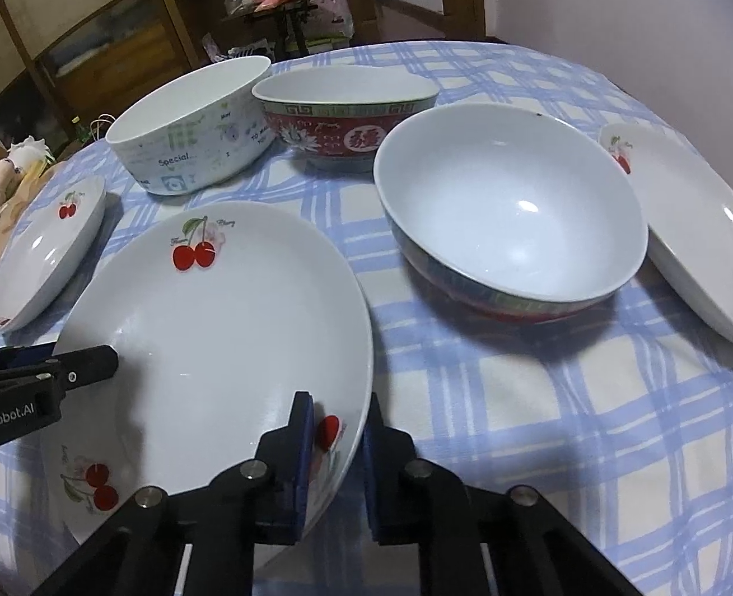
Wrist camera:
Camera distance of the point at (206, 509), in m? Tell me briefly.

The point at (206, 509) appears at a camera distance of 0.056 meters.

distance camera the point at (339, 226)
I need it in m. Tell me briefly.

The distance from the camera to the point at (339, 226) is 0.172 meters.

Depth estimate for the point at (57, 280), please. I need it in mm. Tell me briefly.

The camera sees the point at (57, 280) at a depth of 177 millimeters.

